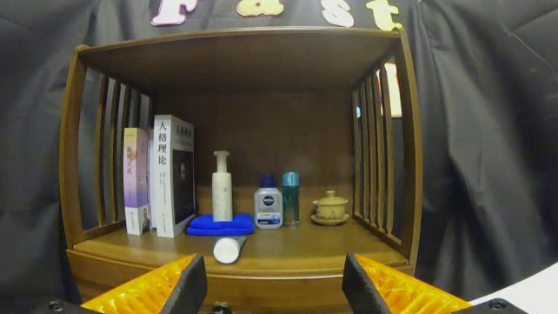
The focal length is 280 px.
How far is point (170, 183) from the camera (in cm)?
51.7
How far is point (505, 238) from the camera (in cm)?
70.7
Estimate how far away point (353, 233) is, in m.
0.544
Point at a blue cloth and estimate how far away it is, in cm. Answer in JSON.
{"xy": [202, 227], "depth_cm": 54.3}
